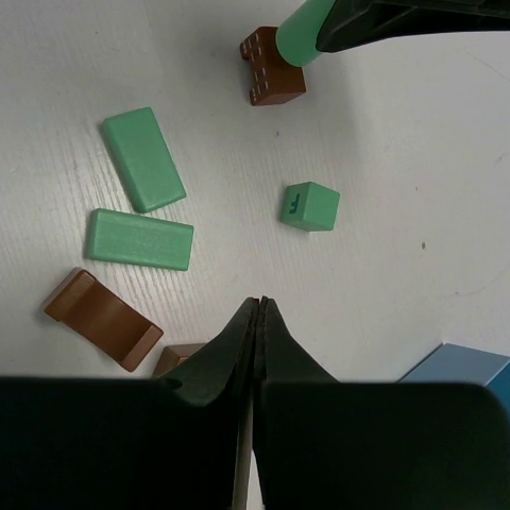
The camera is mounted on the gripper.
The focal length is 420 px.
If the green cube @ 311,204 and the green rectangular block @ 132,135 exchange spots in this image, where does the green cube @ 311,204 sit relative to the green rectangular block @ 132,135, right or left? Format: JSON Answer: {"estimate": "left"}
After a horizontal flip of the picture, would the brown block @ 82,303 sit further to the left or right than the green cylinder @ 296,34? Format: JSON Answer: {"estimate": "right"}
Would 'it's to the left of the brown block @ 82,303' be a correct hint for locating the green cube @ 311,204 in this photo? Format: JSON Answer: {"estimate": "no"}
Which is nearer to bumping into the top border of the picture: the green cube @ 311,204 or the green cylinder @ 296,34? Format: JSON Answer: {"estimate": "the green cylinder"}
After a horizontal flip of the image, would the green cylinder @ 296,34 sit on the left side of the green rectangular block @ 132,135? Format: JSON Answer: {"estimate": "yes"}
